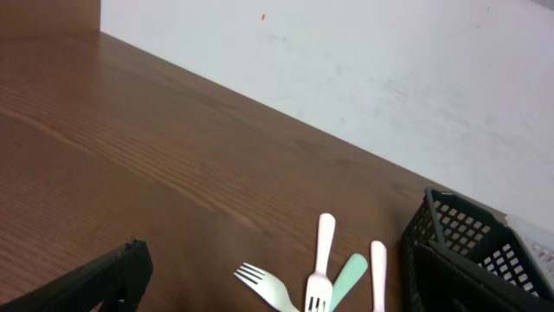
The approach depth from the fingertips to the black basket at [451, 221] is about 227 mm.
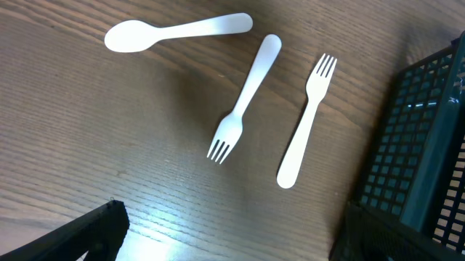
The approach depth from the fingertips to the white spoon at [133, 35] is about 196 mm.
